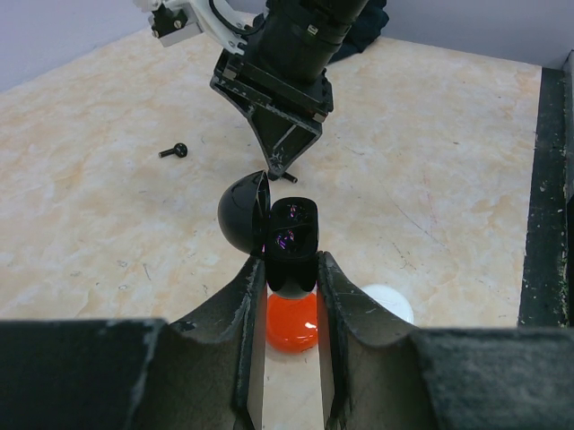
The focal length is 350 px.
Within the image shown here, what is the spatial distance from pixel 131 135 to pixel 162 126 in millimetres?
40

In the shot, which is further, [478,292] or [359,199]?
[359,199]

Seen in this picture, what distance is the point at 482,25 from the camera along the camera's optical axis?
0.617m

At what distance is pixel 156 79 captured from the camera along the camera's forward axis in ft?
1.762

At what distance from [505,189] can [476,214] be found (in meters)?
0.056

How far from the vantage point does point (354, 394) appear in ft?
0.202

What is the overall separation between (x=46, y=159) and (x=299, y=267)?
41.0cm

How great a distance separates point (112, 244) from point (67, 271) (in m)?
0.042

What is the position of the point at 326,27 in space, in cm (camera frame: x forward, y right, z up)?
(24.6, 2.4, 13.3)

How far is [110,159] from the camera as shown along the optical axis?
402 mm

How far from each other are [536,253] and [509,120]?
213 mm

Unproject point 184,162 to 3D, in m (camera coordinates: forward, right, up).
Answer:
(0.397, -0.122, 0.060)

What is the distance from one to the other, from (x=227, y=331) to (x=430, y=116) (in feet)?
1.526

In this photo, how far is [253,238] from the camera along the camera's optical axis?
0.406 feet

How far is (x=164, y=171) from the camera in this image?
38.6 centimetres

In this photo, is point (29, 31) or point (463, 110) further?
point (29, 31)

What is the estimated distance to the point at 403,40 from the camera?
633 mm

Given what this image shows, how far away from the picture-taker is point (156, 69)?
56.2cm

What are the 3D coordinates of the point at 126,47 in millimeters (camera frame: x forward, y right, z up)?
(622, -295, 301)

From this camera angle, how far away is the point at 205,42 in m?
0.633

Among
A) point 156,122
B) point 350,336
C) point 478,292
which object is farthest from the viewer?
point 156,122

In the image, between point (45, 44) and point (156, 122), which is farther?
point (45, 44)

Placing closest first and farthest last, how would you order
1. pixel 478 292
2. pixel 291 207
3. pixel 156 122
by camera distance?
pixel 291 207, pixel 478 292, pixel 156 122
